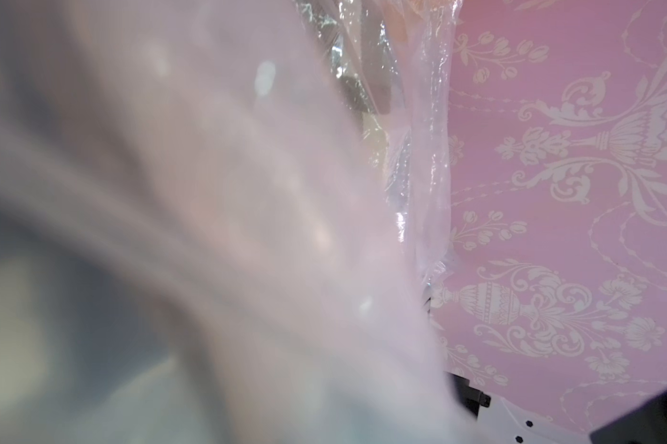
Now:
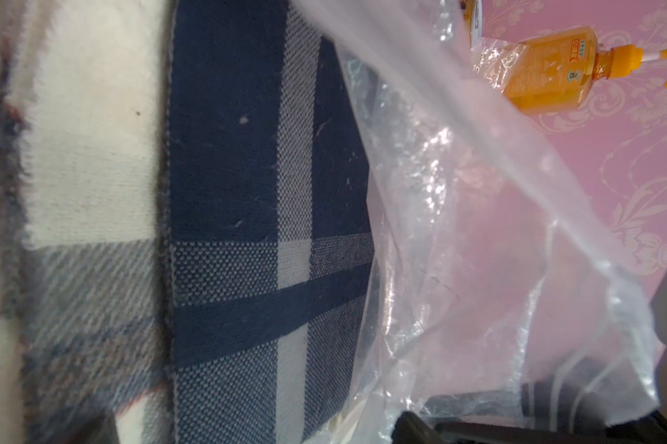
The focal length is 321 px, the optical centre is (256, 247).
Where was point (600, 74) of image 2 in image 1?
out of view
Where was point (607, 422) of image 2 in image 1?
moved
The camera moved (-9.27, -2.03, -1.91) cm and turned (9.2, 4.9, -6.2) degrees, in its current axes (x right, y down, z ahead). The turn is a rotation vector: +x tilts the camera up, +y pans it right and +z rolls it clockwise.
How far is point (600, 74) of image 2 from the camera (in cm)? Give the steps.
Same point in image 1: out of view, so can't triangulate
Depth ~ 42.9 cm
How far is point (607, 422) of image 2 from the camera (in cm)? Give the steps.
Same point in image 1: it moved, so can't triangulate
Depth ~ 15.4 cm
